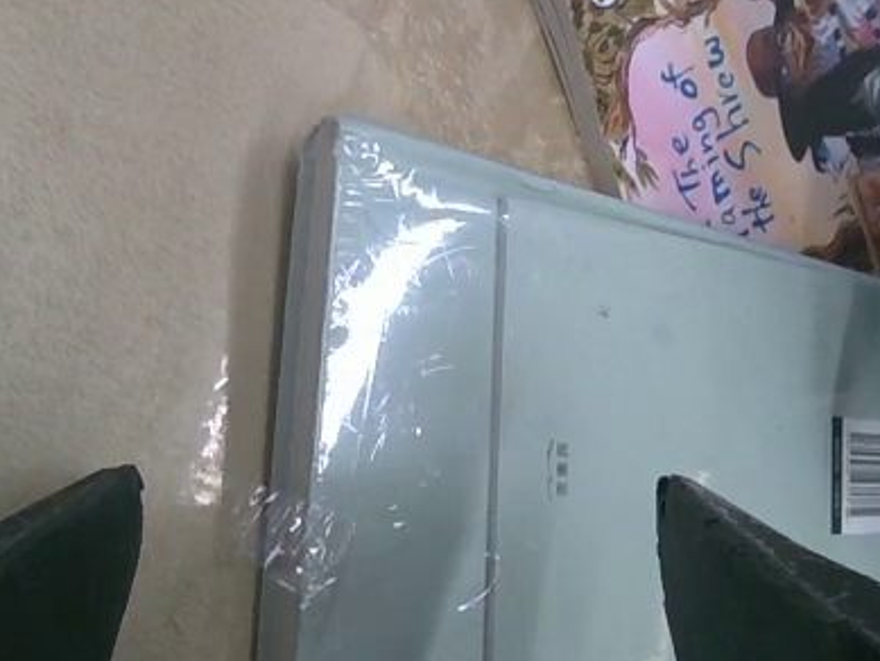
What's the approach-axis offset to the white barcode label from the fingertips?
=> 51 mm
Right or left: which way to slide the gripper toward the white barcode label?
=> right
